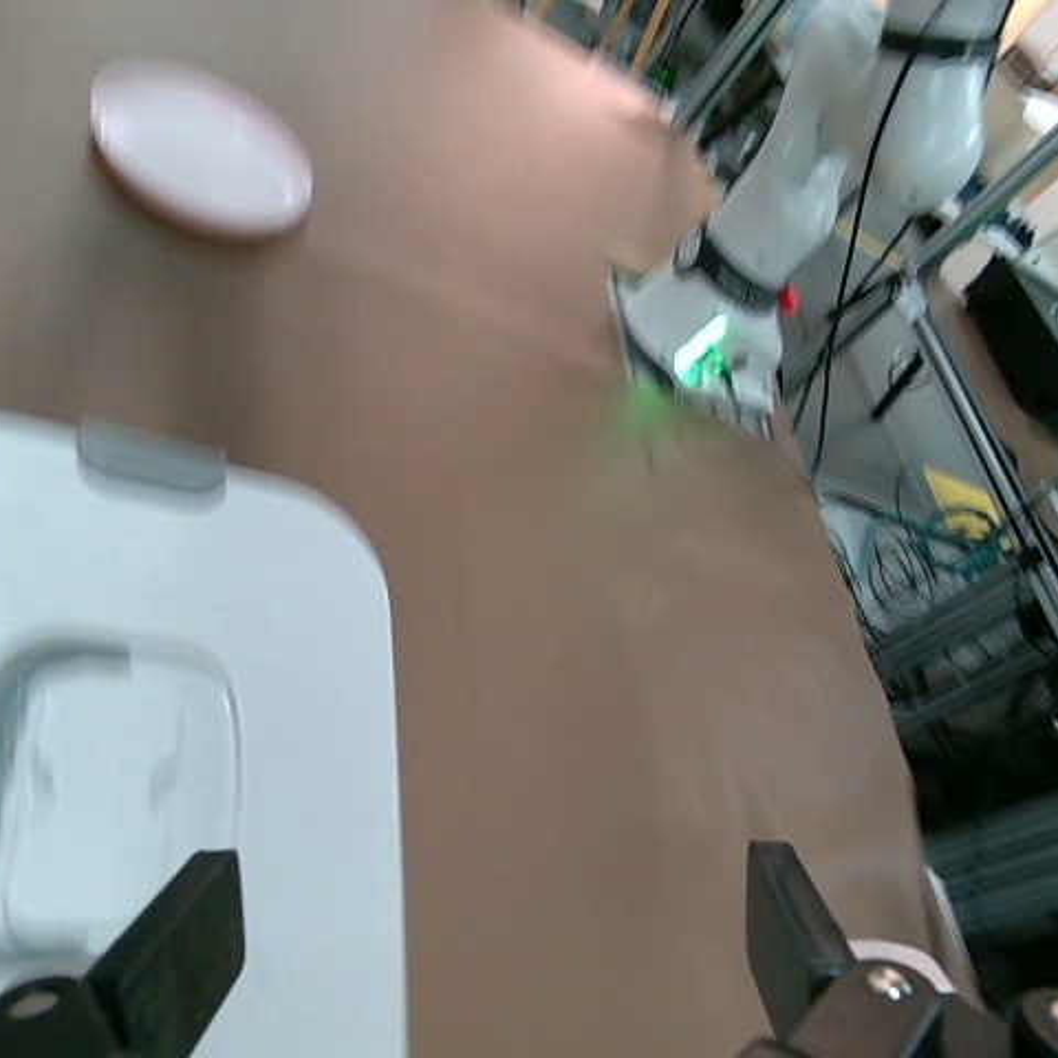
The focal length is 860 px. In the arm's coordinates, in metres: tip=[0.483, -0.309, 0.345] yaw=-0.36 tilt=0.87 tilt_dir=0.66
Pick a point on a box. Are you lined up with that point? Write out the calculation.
Box: at (106, 728)
Going straight down, the gripper lands at: (150, 1034)
Offset right in the picture ≈ -0.065 m
Offset up in the picture ≈ 0.092 m
Picture right, in the arm's axes = (cos(yaw), sin(yaw)) = (cos(-0.36), sin(-0.36)) = (0.936, -0.352)
Picture up, in the arm's axes = (-sin(yaw), cos(yaw)) = (0.352, 0.936)
Move = offset right × picture right + offset up × picture up = -0.065 × (0.936, -0.352) + 0.092 × (0.352, 0.936) = (-0.028, 0.109) m
Target = tip + move = (0.483, -0.309) + (-0.028, 0.109) = (0.455, -0.200) m
Length of the move = √((-0.028)² + 0.109²) = 0.113 m
Lined up (within 0.02 m)? 0.113 ≥ 0.02, so no
